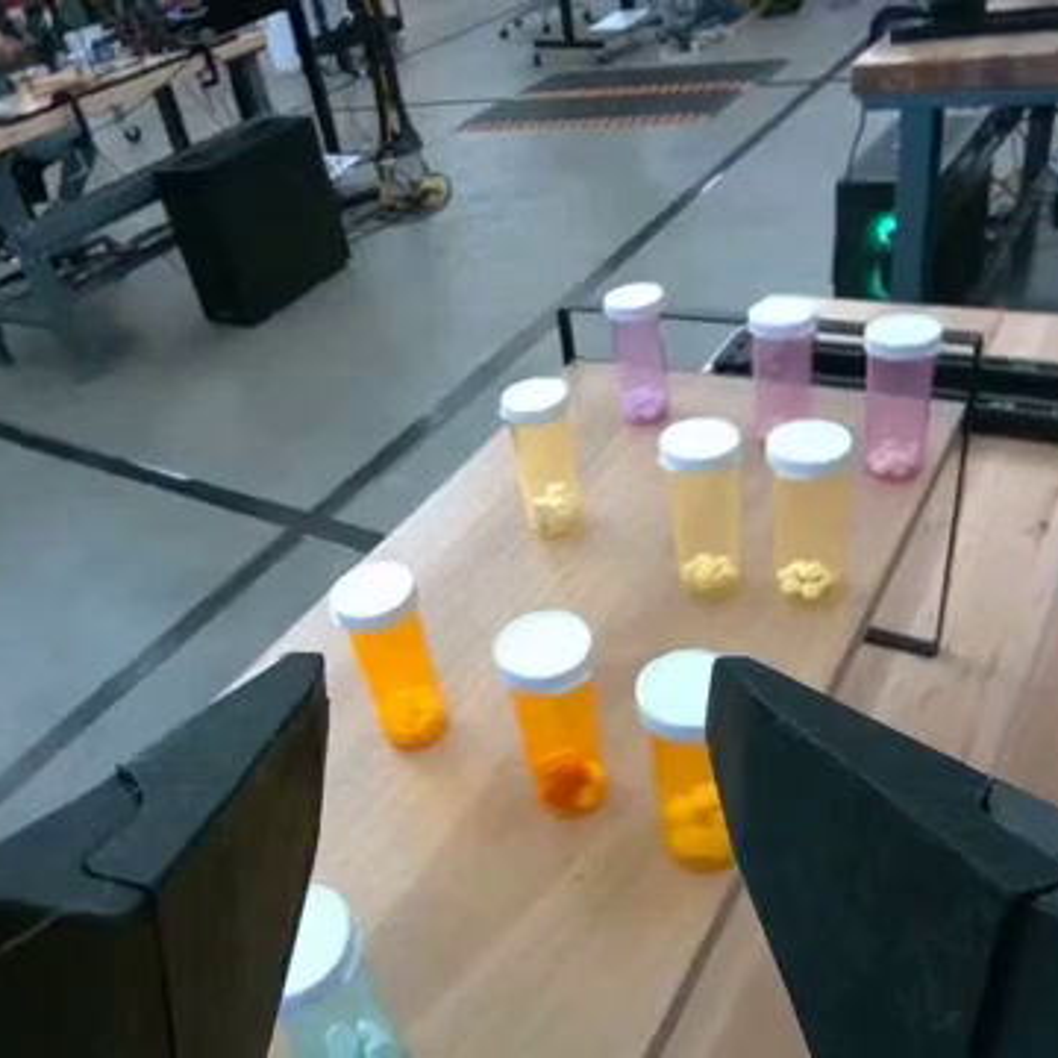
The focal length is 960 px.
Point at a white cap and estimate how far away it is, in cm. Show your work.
Location: (545, 642)
Opposite edges: (495, 652), (589, 652)
Size in pixels = 589 − 495 = 94 px
Real size ≈ 2.5 cm
Distance = focal length × real size ÷ size in pixels = 960 × 2.5 ÷ 94 = 25.5 cm
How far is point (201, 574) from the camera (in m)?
2.145
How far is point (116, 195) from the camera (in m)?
3.178
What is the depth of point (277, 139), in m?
3.140
